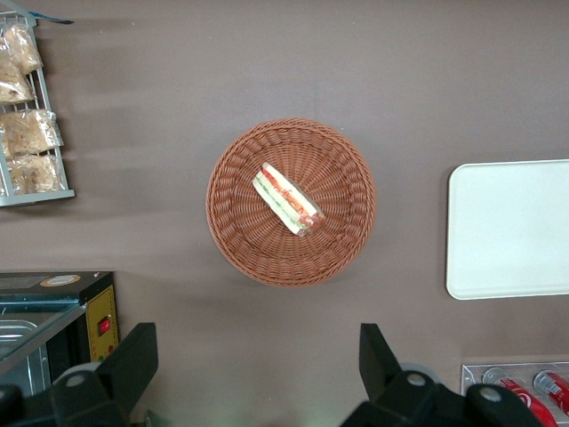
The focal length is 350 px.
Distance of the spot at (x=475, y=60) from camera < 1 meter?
yes
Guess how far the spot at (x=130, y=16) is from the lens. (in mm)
568 millimeters
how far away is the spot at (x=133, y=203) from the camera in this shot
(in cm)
61.8 centimeters
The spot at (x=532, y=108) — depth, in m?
0.604 meters
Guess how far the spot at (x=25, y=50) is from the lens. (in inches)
20.8 inches
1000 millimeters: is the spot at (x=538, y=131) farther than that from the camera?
no
